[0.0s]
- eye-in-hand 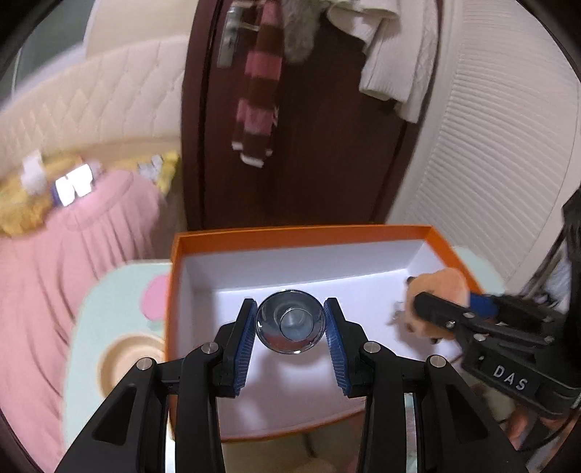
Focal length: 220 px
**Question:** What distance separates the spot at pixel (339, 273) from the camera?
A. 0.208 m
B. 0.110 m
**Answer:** A

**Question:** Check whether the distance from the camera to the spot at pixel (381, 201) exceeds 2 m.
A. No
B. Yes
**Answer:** A

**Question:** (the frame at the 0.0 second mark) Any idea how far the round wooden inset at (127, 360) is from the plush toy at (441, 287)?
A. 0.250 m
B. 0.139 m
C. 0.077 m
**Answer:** A

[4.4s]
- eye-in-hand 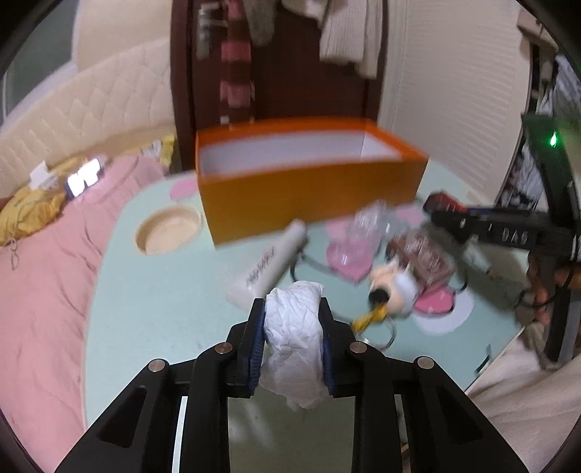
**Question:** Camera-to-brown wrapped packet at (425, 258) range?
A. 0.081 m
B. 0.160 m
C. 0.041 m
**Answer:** B

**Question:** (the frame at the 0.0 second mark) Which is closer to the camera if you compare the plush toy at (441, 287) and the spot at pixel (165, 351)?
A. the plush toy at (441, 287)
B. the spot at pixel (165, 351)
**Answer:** B

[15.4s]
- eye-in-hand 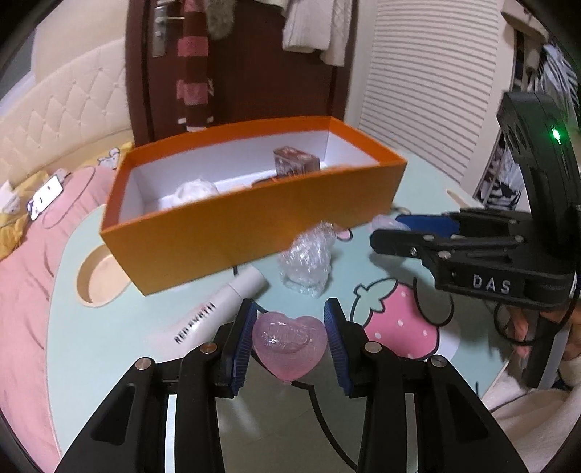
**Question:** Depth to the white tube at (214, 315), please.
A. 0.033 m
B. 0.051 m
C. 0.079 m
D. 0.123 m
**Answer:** D

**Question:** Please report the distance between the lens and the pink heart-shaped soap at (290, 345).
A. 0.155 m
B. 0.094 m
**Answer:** B

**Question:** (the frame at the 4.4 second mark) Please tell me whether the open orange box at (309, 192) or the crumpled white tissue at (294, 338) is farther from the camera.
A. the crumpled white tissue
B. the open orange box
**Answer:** B

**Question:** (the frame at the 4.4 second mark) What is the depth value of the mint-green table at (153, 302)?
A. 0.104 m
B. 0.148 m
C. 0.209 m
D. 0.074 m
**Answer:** B

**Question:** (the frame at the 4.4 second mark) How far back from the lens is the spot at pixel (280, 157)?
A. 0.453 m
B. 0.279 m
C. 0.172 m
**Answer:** B

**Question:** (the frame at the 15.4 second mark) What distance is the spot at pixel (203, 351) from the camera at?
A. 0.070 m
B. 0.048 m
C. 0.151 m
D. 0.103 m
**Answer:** A

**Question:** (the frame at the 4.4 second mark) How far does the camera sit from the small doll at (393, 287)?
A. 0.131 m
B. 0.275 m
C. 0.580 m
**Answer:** A

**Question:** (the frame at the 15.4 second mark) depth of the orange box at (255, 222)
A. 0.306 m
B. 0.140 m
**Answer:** B

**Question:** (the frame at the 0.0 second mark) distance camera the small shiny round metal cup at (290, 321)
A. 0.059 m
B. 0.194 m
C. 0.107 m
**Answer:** C

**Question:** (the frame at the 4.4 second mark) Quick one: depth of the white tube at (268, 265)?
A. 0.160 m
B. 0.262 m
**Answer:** A

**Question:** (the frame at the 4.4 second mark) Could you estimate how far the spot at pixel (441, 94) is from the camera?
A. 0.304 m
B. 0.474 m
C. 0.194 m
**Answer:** B

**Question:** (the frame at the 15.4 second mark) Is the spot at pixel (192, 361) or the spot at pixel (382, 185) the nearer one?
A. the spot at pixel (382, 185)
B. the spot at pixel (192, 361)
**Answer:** B

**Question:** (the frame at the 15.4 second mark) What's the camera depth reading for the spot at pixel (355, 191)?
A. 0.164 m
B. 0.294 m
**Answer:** A

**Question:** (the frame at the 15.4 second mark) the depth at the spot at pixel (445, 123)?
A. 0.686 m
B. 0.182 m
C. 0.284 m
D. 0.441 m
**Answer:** D

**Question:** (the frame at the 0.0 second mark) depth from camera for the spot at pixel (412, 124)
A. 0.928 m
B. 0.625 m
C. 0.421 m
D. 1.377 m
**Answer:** B

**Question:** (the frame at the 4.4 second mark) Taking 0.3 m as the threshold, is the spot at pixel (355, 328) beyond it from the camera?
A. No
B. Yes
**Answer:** A

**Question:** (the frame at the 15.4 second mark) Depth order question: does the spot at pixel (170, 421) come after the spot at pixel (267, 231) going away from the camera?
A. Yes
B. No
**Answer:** B

